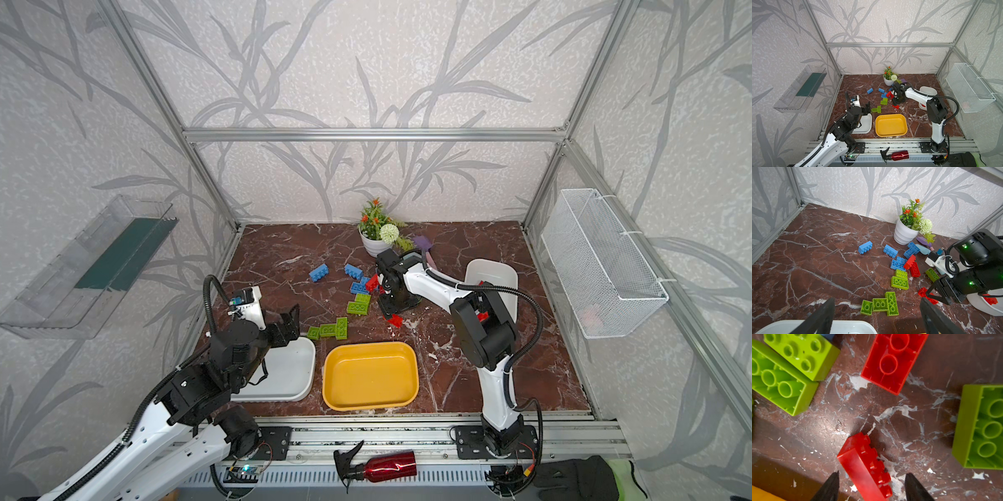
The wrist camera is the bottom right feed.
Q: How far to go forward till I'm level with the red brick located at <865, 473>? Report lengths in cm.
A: 0.5
